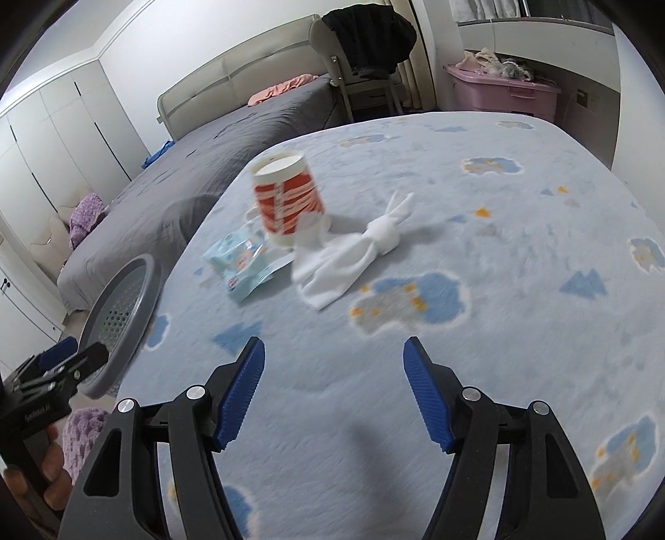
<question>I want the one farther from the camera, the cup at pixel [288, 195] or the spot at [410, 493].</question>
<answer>the cup at pixel [288, 195]</answer>
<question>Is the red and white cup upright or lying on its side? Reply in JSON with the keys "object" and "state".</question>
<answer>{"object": "cup", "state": "upright"}</answer>
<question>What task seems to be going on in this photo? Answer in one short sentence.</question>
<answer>Handheld grippers seem to be being used to pick up or tidy small items on a cloth-covered surface.</answer>
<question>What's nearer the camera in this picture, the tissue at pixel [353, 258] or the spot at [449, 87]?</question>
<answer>the tissue at pixel [353, 258]</answer>
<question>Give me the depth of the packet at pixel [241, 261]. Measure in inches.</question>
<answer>about 9.2 in</answer>
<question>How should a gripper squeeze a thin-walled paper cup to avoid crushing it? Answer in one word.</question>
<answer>Gently</answer>
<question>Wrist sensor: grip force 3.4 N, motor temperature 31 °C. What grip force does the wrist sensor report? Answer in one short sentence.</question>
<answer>The wrist sensor reports a grip force of 3.4 N.</answer>
